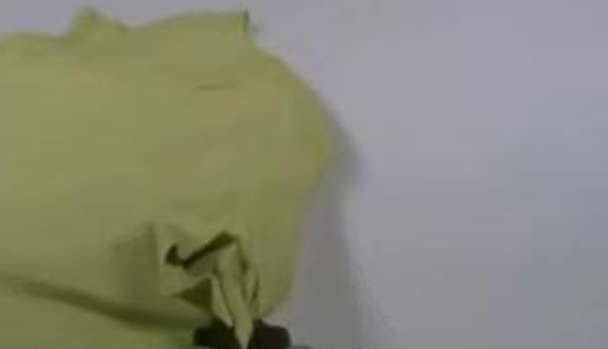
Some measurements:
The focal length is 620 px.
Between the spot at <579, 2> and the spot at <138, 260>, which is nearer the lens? the spot at <138, 260>
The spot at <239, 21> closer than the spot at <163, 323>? no
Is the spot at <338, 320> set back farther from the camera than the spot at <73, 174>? no
